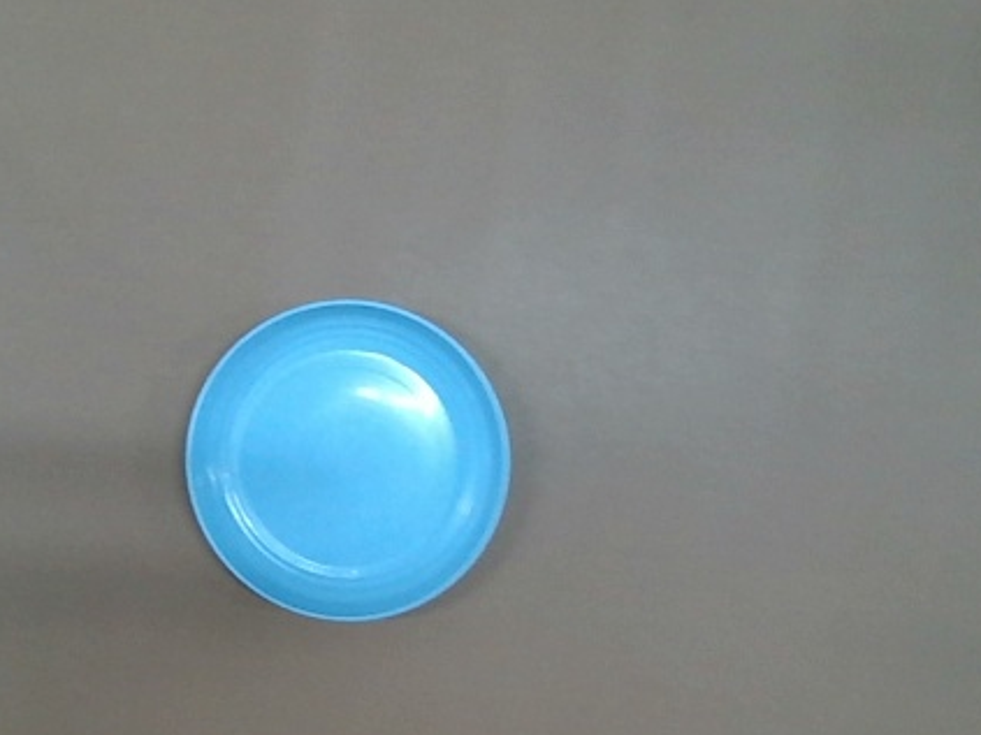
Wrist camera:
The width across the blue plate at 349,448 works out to 7.8 in.
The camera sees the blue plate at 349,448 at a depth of 22.3 in.
